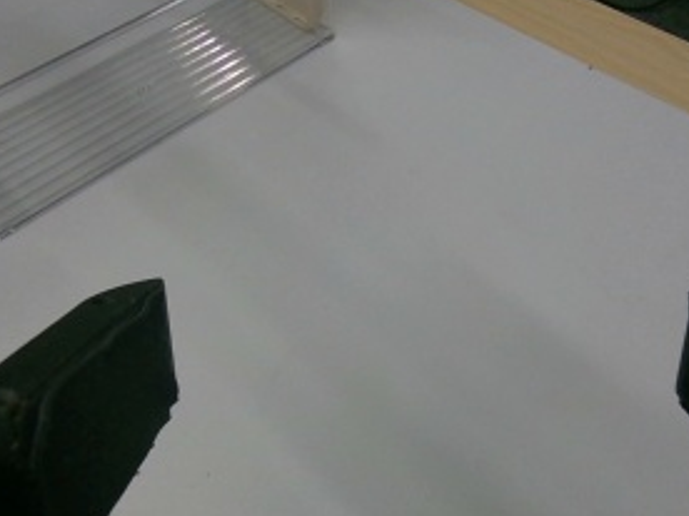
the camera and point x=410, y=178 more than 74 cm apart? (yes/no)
no
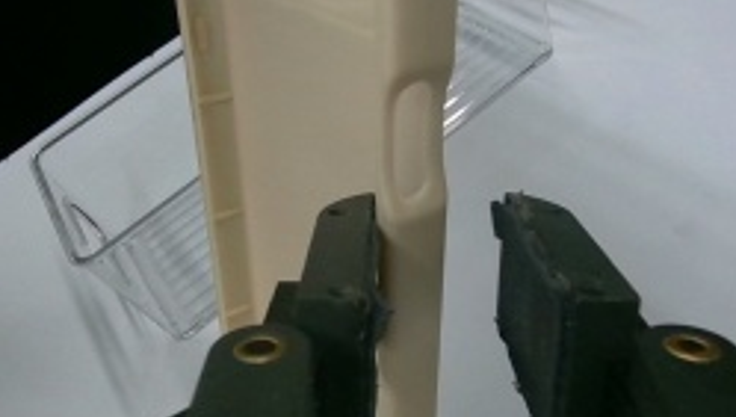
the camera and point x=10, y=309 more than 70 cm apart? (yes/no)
no
